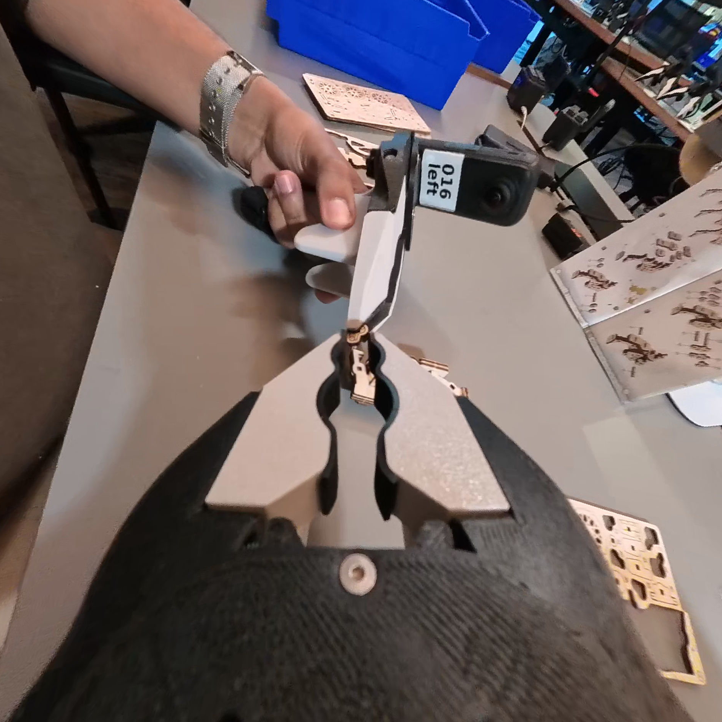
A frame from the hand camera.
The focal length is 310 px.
Q1. Tell me the distance from the camera to the instruction booklet at column 647, row 308.
1. 0.104 meters
2. 0.061 meters
3. 0.308 meters
4. 0.179 meters
A1. 3.

Q2. Distance between the instruction booklet at column 647, row 308 and the grey table at column 199, row 311 please
1. 0.232 meters
2. 0.407 meters
A2. 2.

Q3. Quick one: the grey table at column 199, row 311 or point column 650, row 399, which is farther out from the camera?
1. point column 650, row 399
2. the grey table at column 199, row 311
A3. 1.

Q4. Which one is closer up, point column 475, row 190 or point column 0, row 413?
1. point column 475, row 190
2. point column 0, row 413
A4. 2.

Q5. which one is more distant point column 286, row 302 or point column 449, row 463
1. point column 449, row 463
2. point column 286, row 302
A5. 2.

Q6. At what distance from the camera does point column 209, row 309 appear?
1. 0.135 meters
2. 0.087 meters
3. 0.209 meters
4. 0.056 meters
A6. 3.

Q7. Identify the one closer to the camera: point column 644, row 184 or the punched-out sheet at column 635, row 570.
1. the punched-out sheet at column 635, row 570
2. point column 644, row 184
A7. 1.

